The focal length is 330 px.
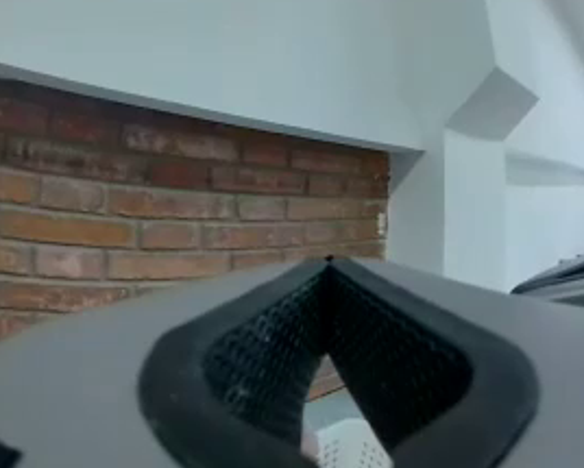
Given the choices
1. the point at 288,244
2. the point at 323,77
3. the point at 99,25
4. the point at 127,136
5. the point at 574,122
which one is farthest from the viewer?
the point at 574,122

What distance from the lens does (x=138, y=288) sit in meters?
0.612

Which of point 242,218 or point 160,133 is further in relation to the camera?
point 242,218

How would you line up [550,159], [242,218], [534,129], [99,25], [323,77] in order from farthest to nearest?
[550,159], [534,129], [242,218], [323,77], [99,25]

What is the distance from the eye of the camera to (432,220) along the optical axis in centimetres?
84.4

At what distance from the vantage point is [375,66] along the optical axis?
0.688 meters

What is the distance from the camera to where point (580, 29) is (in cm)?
242.2

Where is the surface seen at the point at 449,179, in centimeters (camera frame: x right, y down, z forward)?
(41.6, -12.3, 81.5)

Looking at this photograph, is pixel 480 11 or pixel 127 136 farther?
pixel 480 11

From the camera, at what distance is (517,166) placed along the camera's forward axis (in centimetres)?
164.5

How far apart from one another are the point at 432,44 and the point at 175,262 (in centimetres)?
83.0

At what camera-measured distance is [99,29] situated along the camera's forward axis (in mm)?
369

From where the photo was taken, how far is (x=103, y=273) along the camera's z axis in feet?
1.881

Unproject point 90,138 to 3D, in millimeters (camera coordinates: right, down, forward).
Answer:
(-350, -139, 513)

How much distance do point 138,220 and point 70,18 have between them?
0.356 meters

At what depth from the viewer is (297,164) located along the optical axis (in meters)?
0.762

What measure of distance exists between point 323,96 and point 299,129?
86 mm

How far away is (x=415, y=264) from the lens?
905 mm

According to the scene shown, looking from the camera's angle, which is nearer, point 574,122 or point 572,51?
point 574,122

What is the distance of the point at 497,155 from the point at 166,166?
1022 mm

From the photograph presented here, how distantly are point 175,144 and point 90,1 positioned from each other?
0.297 metres

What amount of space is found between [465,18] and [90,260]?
1002mm

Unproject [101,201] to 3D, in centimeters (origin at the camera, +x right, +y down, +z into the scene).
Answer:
(-32.9, -3.7, 54.8)
